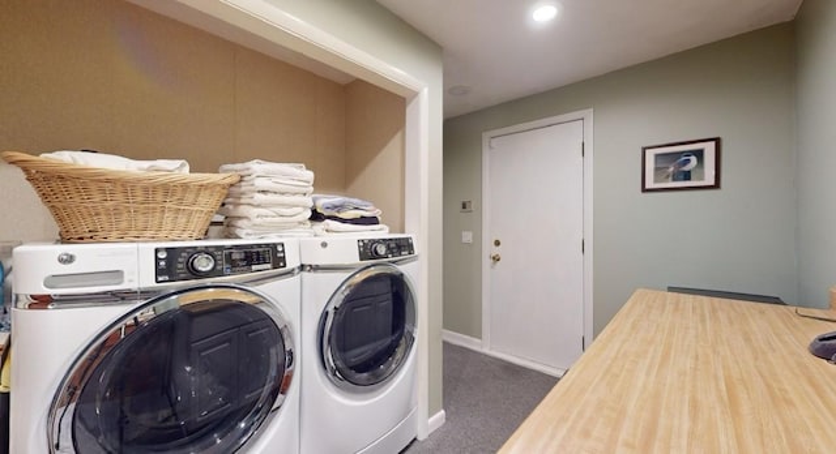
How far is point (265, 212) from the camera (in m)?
1.286
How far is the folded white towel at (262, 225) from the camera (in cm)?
126.2
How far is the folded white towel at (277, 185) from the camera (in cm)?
127.3
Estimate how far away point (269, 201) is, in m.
1.277
